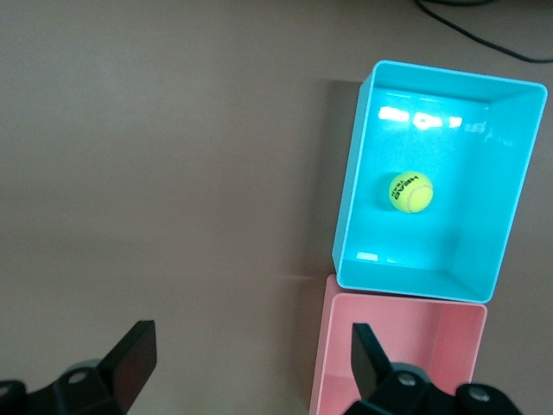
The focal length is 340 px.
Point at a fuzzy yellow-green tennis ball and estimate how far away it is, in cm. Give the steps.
Position in the image: (411, 192)
Opposite edges: (389, 191), (432, 191)
Size in the image = 432 - 389 = 43 px
Actual size ≈ 6.3 cm
Depth = focal length * actual size / size in the image = 340 * 6.3 / 43 = 49.8 cm
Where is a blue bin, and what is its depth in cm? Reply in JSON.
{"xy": [461, 129], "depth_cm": 55.3}
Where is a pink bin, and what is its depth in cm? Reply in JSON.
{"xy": [433, 335], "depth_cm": 61.8}
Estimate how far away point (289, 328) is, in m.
0.609
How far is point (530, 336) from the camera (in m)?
0.623
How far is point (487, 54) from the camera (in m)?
0.531
